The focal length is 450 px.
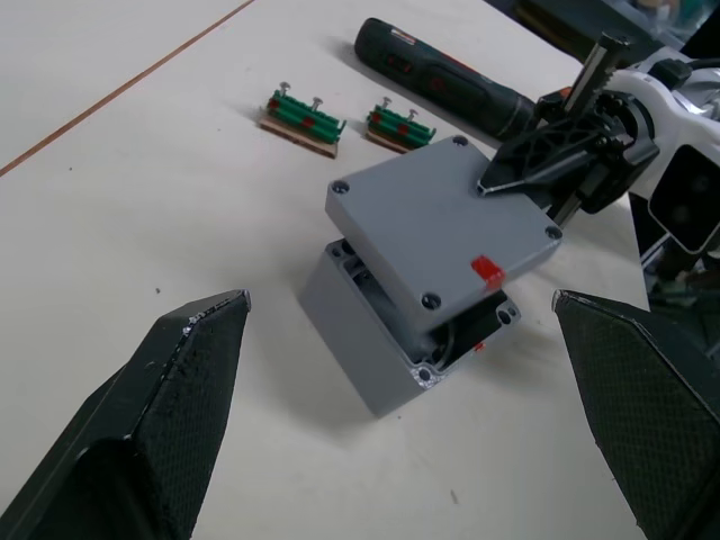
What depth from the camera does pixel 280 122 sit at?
27.6 centimetres

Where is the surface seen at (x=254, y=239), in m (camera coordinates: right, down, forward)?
(-0.053, -0.015, 0.221)

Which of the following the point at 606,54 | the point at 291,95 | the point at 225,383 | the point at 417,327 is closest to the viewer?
the point at 225,383

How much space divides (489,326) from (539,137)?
0.09m

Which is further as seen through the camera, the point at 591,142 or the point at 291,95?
the point at 291,95

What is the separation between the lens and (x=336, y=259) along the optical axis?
188 millimetres

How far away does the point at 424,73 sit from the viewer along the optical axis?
0.34 meters

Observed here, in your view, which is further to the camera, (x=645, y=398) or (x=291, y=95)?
(x=291, y=95)

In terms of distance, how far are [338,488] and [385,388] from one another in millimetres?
43

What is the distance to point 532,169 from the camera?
0.641ft

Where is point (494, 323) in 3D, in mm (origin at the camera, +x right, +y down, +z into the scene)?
(57, 24, 189)

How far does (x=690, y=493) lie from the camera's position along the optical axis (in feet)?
0.20

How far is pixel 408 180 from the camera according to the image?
0.19 metres

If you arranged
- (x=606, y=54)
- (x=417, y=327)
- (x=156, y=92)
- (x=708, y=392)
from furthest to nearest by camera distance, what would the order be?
(x=156, y=92)
(x=606, y=54)
(x=417, y=327)
(x=708, y=392)

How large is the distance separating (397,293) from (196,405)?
0.325 ft

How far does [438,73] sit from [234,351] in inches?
12.25

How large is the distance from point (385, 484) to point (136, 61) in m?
0.27

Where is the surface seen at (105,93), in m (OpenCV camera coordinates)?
(-0.138, -0.094, 0.235)

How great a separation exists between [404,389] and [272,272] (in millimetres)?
84

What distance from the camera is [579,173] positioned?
217 mm

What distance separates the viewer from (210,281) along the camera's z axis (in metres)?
0.20

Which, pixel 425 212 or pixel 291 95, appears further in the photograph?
pixel 291 95

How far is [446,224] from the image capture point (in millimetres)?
176
